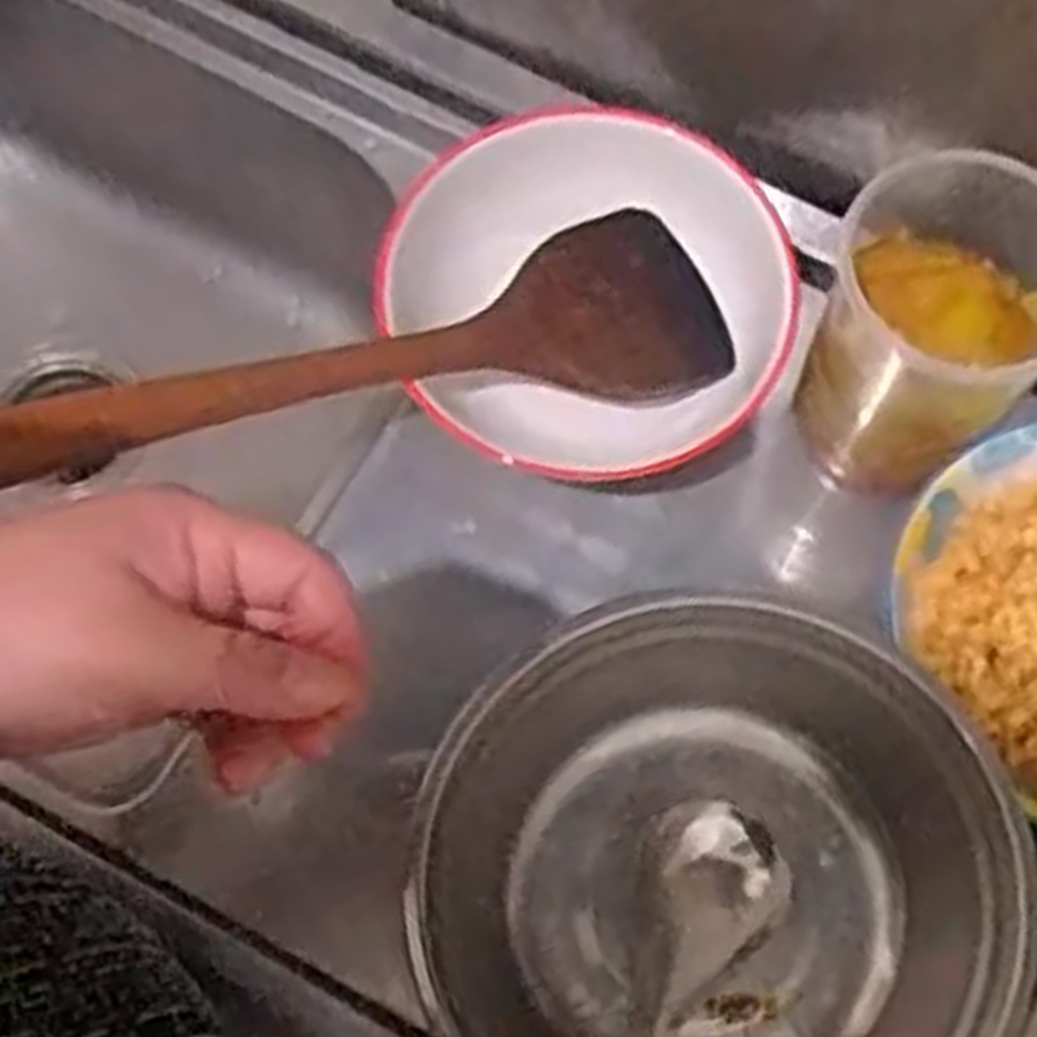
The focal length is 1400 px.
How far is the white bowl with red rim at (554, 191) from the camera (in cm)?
62.0
